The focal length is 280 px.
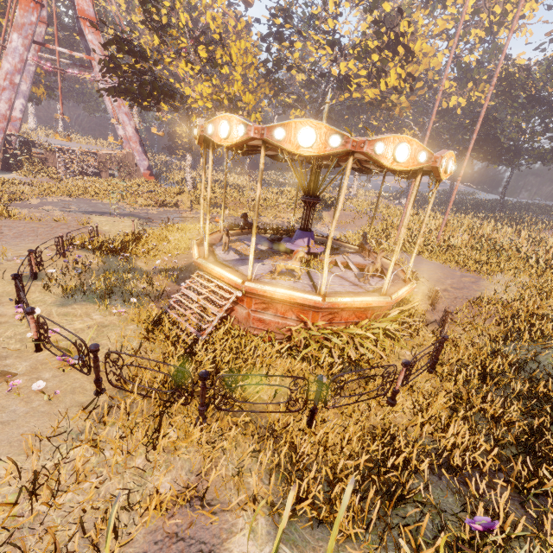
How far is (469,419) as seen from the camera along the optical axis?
5.97 m

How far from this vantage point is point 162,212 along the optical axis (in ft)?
76.6

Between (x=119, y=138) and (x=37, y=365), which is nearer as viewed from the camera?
(x=37, y=365)

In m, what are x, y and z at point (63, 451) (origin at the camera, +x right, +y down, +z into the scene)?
(-3.10, 2.55, 4.03)

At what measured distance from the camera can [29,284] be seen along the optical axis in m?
8.20

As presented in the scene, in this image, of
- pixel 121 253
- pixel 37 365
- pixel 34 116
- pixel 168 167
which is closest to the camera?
pixel 37 365

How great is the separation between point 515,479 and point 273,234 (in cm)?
994

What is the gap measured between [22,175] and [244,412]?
3504 centimetres

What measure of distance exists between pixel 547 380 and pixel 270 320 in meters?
6.80

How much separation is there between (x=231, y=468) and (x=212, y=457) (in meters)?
0.34

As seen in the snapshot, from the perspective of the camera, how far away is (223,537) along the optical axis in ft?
11.0

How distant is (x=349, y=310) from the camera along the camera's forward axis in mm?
7625

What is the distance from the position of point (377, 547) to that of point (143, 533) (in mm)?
2849

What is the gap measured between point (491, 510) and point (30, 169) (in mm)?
39828

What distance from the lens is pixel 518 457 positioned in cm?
479

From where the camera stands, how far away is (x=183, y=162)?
239 feet

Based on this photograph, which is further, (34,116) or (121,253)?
(34,116)

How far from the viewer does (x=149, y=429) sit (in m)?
4.52

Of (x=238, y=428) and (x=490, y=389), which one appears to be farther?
(x=490, y=389)

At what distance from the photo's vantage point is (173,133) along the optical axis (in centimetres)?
5306

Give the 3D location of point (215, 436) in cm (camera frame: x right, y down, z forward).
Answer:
(-107, 280, 484)

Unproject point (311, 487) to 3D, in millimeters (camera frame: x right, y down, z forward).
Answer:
(483, 2913, 3812)

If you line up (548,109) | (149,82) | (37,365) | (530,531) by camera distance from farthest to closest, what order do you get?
(548,109), (149,82), (37,365), (530,531)
